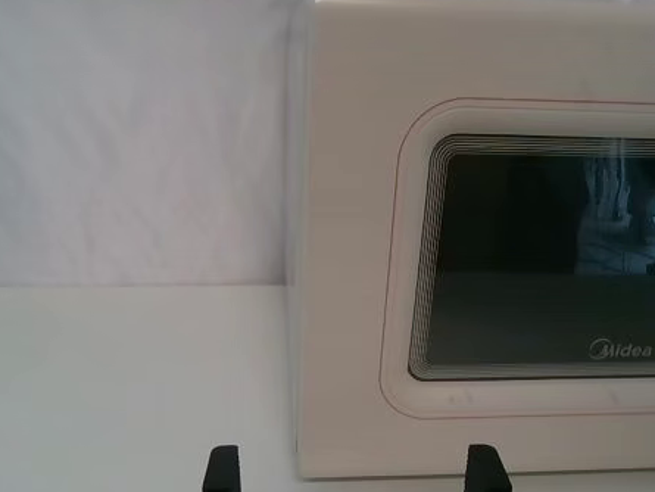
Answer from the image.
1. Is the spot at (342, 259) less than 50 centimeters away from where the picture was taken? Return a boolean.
True
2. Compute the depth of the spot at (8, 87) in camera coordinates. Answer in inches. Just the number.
19.1
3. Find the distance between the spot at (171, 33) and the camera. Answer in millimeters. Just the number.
483
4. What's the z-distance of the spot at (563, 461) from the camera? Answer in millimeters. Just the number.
320
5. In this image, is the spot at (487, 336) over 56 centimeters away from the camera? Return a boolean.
False
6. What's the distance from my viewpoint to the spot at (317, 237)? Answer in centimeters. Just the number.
25.9
